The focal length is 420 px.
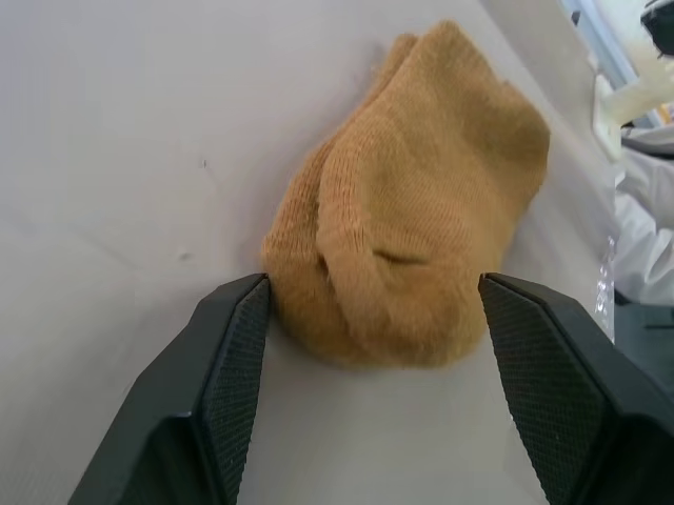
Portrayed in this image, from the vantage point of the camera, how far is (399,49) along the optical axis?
177mm

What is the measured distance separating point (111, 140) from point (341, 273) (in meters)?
0.060

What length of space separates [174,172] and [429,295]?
0.233ft

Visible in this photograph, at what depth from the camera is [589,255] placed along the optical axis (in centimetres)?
25.9

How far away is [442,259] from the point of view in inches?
4.82

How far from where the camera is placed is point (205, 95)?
114 millimetres

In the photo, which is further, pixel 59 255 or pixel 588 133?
pixel 588 133

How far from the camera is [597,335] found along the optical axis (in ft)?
0.222

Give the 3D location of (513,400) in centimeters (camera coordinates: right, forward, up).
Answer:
(3.6, 8.4, -3.0)

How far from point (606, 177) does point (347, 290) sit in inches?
14.28

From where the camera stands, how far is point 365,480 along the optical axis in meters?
0.096

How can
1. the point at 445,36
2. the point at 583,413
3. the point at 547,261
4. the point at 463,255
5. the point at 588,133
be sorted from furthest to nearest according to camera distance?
the point at 588,133 > the point at 547,261 > the point at 445,36 > the point at 463,255 > the point at 583,413

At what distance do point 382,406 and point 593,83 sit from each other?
0.500m

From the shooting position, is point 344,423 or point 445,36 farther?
point 445,36

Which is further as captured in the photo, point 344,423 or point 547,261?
point 547,261

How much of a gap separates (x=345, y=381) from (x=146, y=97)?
85mm

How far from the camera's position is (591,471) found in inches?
2.40

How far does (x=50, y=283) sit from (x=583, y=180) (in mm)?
344

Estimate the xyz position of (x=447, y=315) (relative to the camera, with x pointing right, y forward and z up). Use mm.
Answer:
(29, 108, -16)

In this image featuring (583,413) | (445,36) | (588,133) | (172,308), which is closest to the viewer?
(583,413)

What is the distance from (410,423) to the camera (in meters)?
0.107

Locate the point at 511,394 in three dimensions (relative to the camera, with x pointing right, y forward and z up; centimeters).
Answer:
(3.6, 8.5, -2.9)

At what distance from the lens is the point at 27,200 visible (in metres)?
0.079
